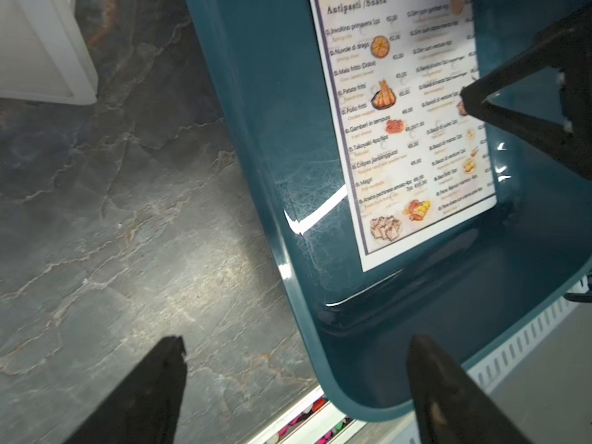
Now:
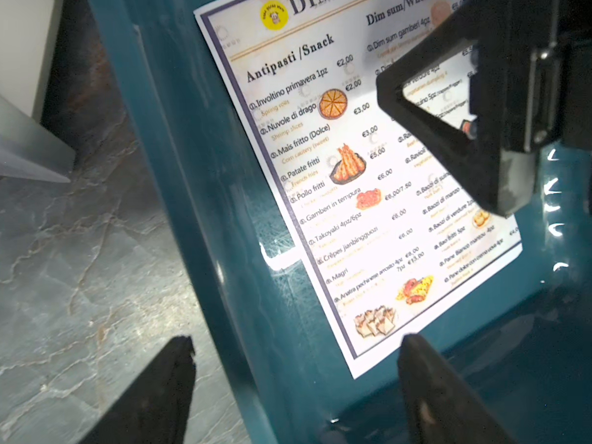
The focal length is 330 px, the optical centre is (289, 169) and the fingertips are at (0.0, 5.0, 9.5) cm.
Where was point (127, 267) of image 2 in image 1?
[145, 177]
